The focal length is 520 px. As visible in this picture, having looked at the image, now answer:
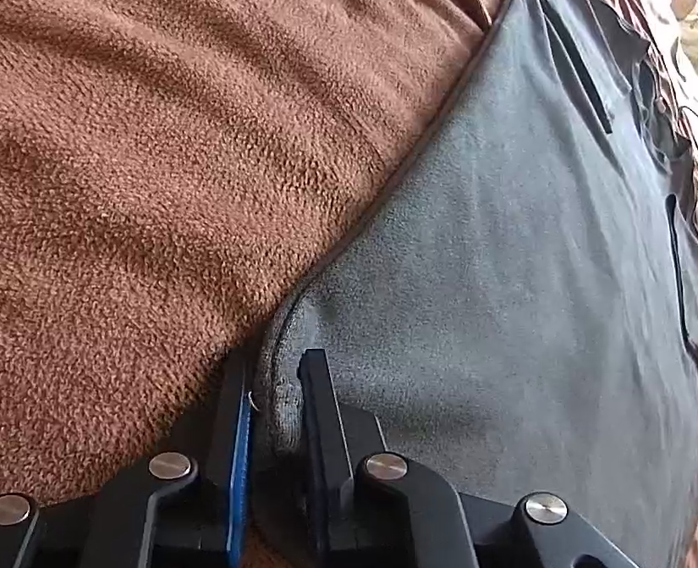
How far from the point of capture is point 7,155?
85mm

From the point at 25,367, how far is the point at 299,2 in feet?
0.48

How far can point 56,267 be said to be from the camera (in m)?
0.09

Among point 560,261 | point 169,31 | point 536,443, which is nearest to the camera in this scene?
point 169,31

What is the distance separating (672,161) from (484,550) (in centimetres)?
74.5

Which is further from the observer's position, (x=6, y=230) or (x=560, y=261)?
(x=560, y=261)

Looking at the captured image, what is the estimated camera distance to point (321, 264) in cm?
14.2

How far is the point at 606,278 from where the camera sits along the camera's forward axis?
295 millimetres

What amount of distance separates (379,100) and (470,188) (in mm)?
50

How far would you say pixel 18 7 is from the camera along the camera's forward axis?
87mm

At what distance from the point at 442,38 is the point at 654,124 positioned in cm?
54.0

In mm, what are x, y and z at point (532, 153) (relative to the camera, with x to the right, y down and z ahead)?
(97, -65, 253)

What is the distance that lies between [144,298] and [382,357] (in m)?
0.07

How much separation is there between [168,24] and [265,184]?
52mm

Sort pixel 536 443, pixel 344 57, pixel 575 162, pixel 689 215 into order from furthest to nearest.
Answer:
pixel 689 215, pixel 575 162, pixel 536 443, pixel 344 57

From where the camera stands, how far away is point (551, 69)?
1.040ft

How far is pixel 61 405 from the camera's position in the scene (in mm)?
88

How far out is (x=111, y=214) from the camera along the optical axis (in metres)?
0.10

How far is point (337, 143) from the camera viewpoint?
6.32 inches

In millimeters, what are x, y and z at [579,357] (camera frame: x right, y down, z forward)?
(119, 39, 248)

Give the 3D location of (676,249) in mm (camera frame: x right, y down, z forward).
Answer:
(418, -31, 566)

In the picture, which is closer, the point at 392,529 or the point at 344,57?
the point at 392,529

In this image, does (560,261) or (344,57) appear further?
(560,261)
